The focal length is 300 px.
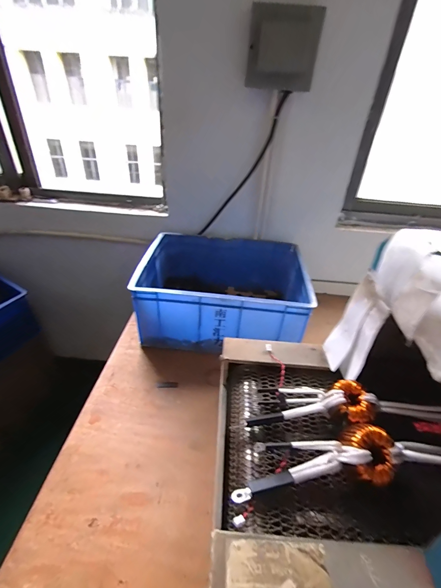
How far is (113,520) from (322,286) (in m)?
1.056

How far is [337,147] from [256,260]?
476mm

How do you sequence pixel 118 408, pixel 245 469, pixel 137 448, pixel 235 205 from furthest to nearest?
pixel 235 205 > pixel 118 408 > pixel 137 448 > pixel 245 469

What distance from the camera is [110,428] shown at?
726mm

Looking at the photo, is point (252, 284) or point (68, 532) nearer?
point (68, 532)

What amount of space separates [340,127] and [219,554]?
112.7 centimetres

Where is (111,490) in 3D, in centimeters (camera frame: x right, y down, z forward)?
(-22.9, 41.3, 62.3)

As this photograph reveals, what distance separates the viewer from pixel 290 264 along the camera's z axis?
1.158 metres

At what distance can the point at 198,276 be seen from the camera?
120.9 cm

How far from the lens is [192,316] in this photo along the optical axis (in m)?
0.881

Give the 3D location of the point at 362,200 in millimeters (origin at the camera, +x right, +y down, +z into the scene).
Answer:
(544, -360, 1132)

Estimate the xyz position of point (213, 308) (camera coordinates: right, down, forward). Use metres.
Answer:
(-0.020, 0.042, 0.850)

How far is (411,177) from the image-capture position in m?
1.101

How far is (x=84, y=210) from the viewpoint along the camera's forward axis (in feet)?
3.740

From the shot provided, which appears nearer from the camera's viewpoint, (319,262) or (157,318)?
(157,318)

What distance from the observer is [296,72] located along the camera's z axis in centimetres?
84.3

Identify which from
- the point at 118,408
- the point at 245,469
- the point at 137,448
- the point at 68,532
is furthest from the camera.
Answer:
the point at 118,408

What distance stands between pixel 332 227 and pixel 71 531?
3.827 ft

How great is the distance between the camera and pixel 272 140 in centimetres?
94.9

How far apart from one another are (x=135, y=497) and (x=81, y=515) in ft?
0.338

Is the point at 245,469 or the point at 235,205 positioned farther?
the point at 235,205

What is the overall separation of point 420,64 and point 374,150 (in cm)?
26.1

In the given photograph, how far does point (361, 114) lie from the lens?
0.942 m
